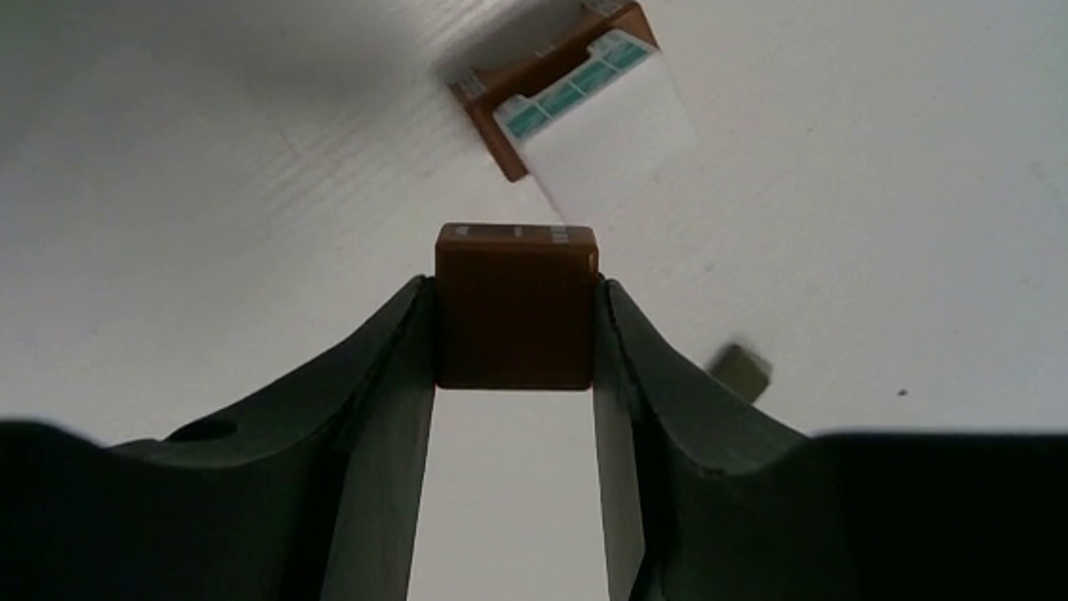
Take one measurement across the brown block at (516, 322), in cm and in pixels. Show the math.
Actual span: about 3.1 cm
Edge pixels: (516, 227), (516, 388)
Apparent span = 388 - 227 = 161 px
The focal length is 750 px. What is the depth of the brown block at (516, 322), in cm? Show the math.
Depth = focal length * actual span / apparent span = 750 * 3.1 / 161 = 14.4 cm
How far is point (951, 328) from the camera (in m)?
0.359
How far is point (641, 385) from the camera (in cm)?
8.9
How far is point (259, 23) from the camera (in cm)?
21.4
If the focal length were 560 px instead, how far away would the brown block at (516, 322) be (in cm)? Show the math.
Depth = focal length * actual span / apparent span = 560 * 3.1 / 161 = 10.8 cm
